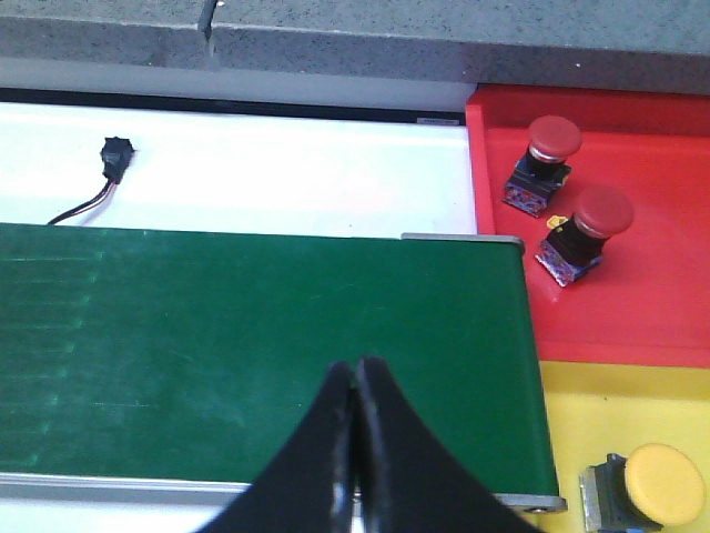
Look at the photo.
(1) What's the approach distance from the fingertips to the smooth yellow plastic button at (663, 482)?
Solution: About 113 millimetres along the axis.
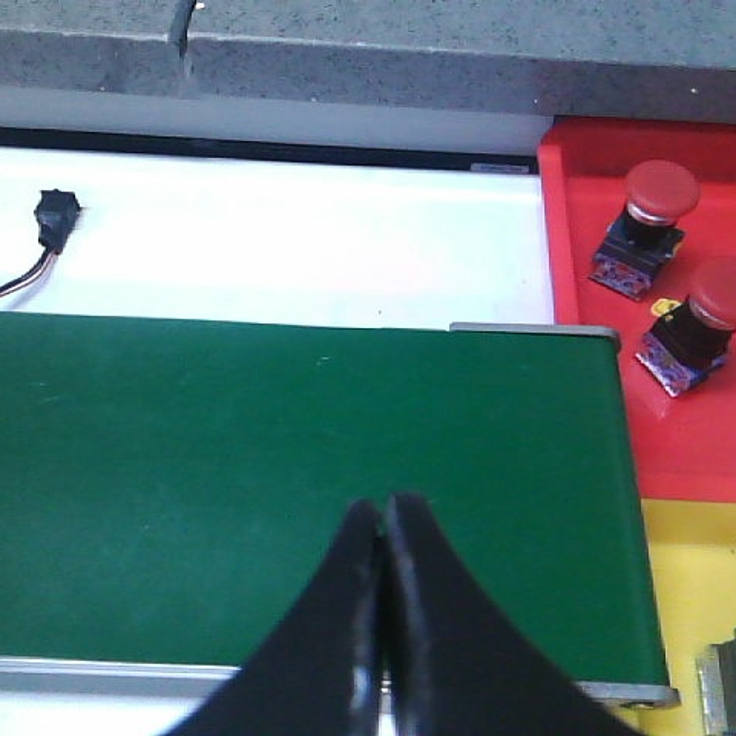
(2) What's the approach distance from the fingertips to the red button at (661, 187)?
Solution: About 293 millimetres along the axis.
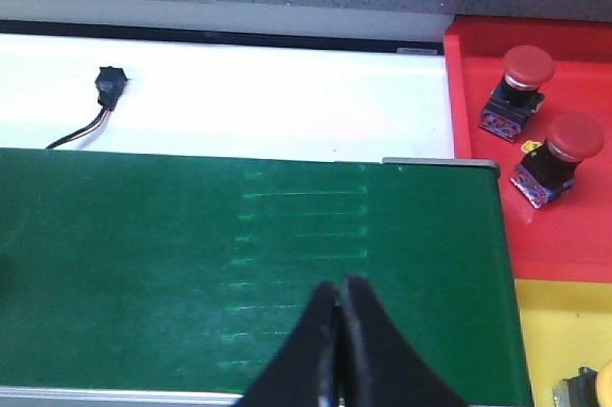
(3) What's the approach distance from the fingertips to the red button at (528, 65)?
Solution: About 293 millimetres along the axis.
